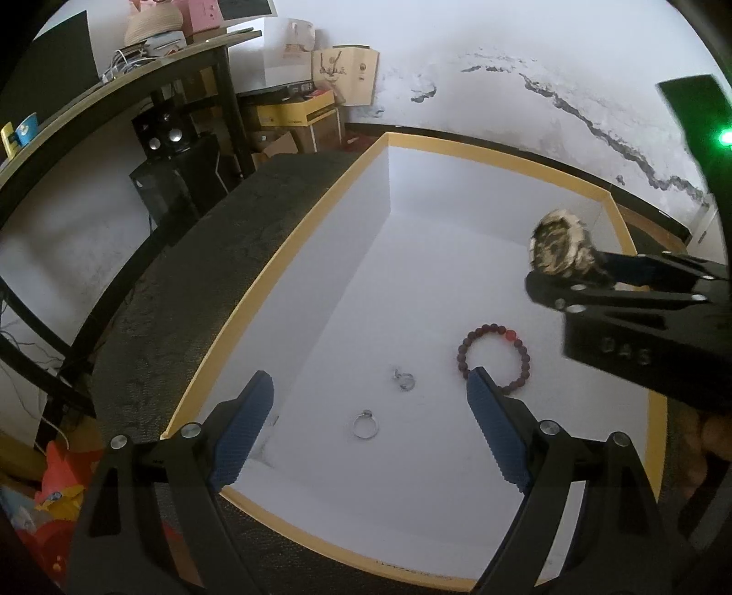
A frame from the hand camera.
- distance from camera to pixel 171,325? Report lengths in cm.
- 25.7 cm
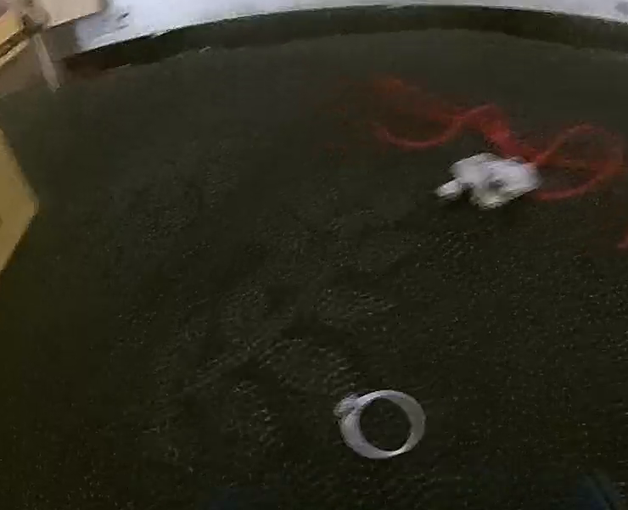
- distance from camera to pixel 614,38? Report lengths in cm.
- 126.3 cm
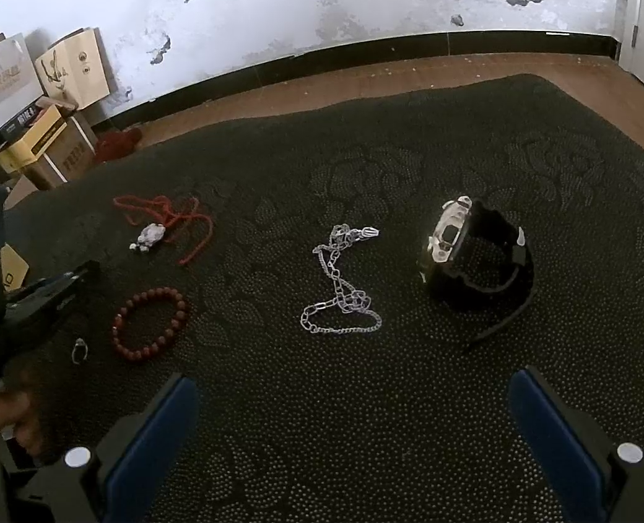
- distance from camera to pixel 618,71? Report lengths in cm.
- 109.8 cm
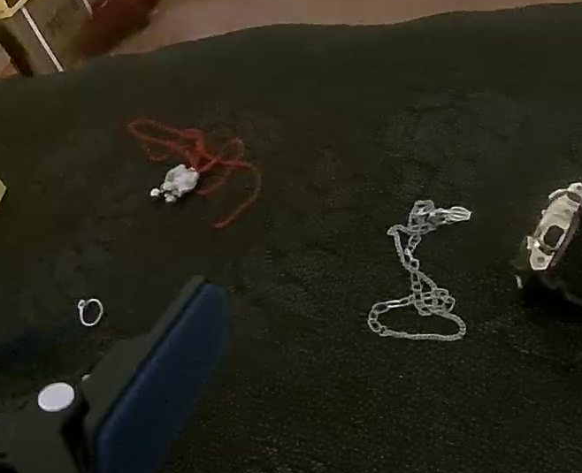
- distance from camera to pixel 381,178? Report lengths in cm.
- 32.5 cm
